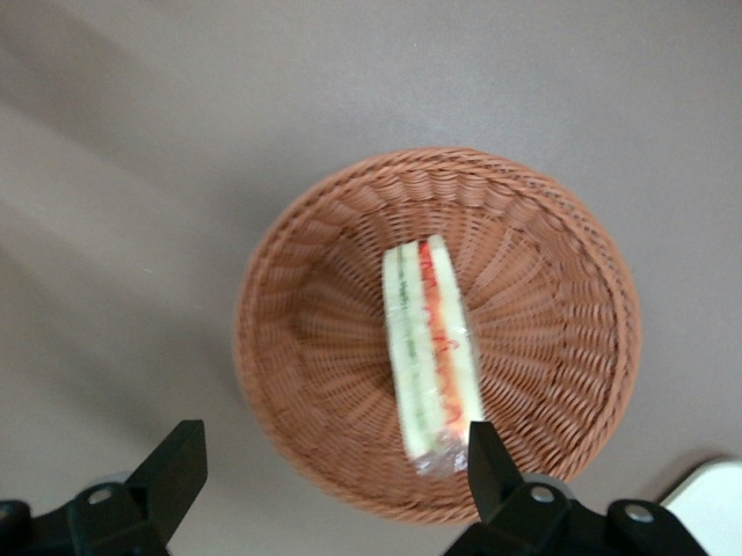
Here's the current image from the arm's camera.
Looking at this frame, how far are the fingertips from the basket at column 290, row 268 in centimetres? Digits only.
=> 20.1
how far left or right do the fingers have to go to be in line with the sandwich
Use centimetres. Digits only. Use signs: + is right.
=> 4.9
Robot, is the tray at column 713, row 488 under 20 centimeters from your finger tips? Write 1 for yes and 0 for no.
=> 0
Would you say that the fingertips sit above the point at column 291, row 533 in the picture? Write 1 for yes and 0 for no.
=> 1
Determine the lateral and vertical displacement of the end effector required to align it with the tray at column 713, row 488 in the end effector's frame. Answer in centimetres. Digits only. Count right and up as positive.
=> [31.1, -16.3]
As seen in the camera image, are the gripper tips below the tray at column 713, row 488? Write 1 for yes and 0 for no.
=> 0
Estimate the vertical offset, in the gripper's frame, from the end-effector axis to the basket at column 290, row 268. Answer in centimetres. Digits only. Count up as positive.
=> 3.3
